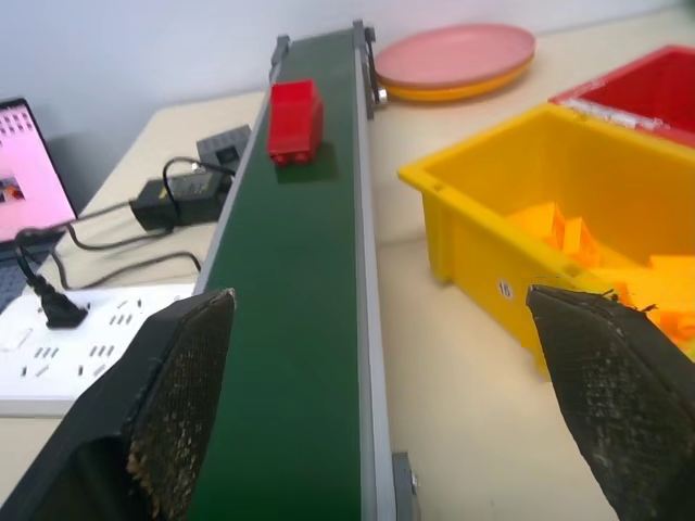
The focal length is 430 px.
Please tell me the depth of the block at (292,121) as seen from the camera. 11.9 in
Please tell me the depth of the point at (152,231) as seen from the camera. 16.4 in
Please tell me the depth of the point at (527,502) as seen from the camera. 7.2 in
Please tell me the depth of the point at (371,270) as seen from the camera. 8.3 in
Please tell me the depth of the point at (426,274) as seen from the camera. 11.7 in
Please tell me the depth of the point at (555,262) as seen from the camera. 7.0 in
